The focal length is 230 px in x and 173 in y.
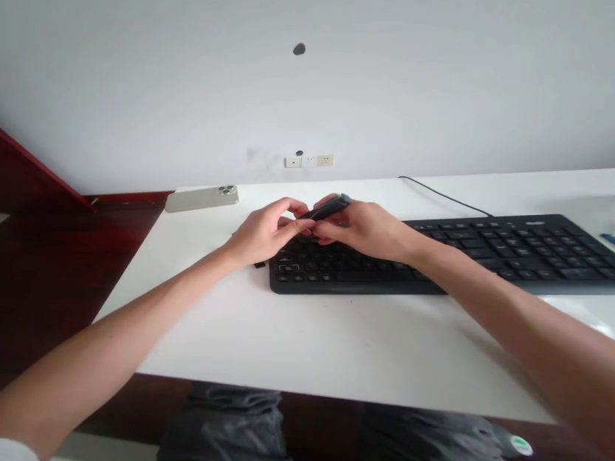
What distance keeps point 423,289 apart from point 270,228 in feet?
0.71

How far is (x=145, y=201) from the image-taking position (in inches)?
65.43

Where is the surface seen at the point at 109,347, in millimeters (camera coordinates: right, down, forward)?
(-201, 162, 203)

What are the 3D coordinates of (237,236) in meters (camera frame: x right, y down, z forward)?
(-0.091, 0.011, 0.292)

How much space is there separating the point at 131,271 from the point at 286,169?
120.2 cm

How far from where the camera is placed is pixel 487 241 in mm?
393

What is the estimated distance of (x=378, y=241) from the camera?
0.28m

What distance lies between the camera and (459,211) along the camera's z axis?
458mm

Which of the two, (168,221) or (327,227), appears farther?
(168,221)

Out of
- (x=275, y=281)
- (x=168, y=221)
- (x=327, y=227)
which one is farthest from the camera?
(x=168, y=221)

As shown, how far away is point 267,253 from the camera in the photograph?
0.29 meters

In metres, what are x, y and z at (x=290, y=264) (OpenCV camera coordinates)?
(-0.028, 0.065, 0.350)

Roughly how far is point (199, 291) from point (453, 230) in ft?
1.24

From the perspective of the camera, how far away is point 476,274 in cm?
25.8

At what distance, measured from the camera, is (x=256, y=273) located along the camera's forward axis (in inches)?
13.41

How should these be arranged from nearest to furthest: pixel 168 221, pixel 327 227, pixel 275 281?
1. pixel 327 227
2. pixel 275 281
3. pixel 168 221

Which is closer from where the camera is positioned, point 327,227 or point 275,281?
point 327,227

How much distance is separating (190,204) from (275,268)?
0.27m

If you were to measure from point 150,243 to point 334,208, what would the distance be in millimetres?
334

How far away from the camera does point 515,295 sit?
257 mm

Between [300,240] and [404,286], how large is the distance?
0.502 feet

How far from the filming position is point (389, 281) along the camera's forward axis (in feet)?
1.12
